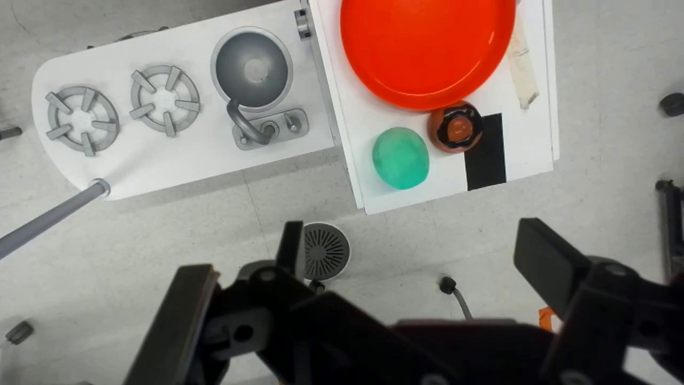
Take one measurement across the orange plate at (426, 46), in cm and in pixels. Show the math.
True size ≈ 16.9 cm
Edges: (347, 55), (503, 55)
Size in pixels = 503 - 347 = 156 px
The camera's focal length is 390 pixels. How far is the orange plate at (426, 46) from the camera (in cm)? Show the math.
Distance from the camera = focal length × true size / size in pixels = 390 × 16.9 / 156 = 42.2 cm
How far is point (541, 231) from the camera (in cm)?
14.5
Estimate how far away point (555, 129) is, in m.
0.47
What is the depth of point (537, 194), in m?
1.40
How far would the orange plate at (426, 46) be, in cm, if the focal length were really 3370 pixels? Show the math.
Distance from the camera = focal length × true size / size in pixels = 3370 × 16.9 / 156 = 365.1 cm
